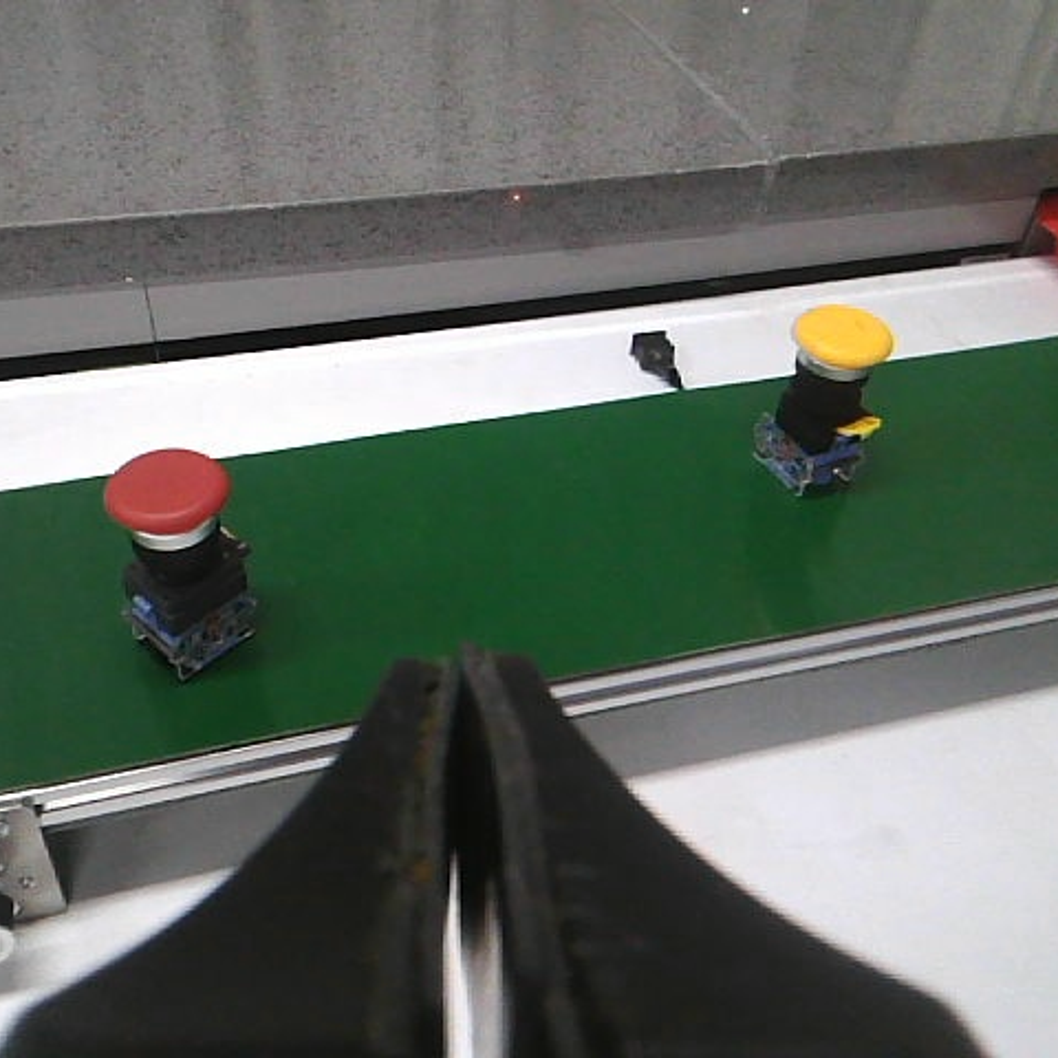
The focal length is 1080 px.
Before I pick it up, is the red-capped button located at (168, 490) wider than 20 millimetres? yes
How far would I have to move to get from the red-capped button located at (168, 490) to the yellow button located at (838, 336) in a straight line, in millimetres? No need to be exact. 252 millimetres
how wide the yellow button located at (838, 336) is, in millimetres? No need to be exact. 36 millimetres
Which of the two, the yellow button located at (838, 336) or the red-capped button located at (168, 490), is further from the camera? the yellow button
